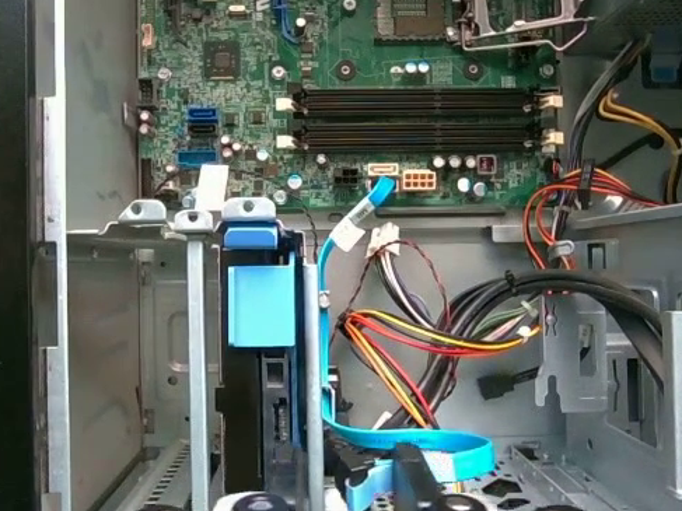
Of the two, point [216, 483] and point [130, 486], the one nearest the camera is point [216, 483].
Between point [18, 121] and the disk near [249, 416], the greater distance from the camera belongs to the disk near [249, 416].
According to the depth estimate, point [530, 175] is 32.8 cm from the camera.
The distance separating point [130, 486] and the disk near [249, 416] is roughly 12.9 cm.
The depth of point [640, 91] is 34.2 cm.
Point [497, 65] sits 32.7 cm from the camera.
